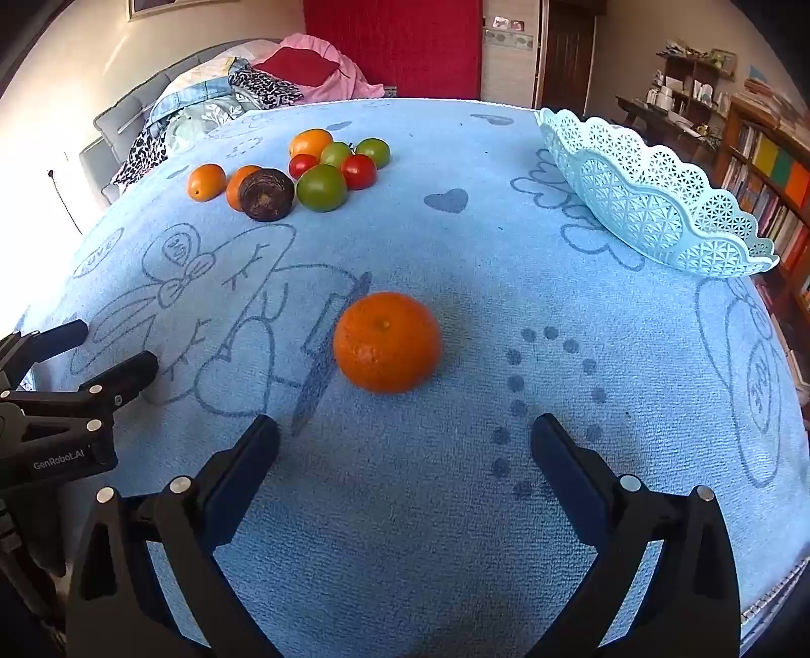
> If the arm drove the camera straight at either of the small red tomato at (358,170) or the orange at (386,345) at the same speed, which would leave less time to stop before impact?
The orange.
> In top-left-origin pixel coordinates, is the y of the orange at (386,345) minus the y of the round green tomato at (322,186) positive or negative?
Positive.
